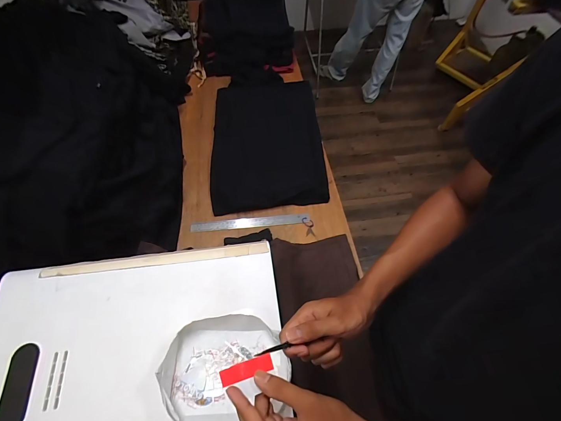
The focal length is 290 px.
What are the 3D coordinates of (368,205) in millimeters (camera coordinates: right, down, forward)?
(540, -27, 1746)

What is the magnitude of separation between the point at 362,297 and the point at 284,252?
331 millimetres

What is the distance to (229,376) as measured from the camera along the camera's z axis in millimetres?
309

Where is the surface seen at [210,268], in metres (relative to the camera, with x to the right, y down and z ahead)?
(-0.133, 0.112, 0.554)

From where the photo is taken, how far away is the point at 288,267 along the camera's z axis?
0.682m

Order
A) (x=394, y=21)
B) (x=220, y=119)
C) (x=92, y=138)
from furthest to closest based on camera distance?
(x=394, y=21), (x=220, y=119), (x=92, y=138)

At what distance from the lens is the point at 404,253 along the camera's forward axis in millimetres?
417

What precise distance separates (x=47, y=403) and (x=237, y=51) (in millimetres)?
1091

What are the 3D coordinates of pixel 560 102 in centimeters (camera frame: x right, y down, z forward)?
(22.5, -8.6, 23.0)

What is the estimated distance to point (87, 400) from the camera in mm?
444

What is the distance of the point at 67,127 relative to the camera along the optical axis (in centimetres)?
57.0

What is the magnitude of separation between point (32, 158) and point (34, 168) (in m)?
0.017

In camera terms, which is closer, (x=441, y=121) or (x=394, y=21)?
(x=394, y=21)

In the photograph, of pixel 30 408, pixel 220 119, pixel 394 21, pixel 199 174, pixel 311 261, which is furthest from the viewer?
pixel 394 21

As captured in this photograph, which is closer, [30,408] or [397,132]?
[30,408]

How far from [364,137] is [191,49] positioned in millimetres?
1310

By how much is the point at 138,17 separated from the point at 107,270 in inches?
33.47

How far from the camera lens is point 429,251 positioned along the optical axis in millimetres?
417

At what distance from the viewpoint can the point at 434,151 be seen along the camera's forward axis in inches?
77.43

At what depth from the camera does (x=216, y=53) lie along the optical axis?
1057 mm

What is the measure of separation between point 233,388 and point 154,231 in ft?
1.716

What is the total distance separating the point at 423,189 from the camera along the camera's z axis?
5.884ft

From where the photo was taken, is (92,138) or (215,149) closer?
(92,138)
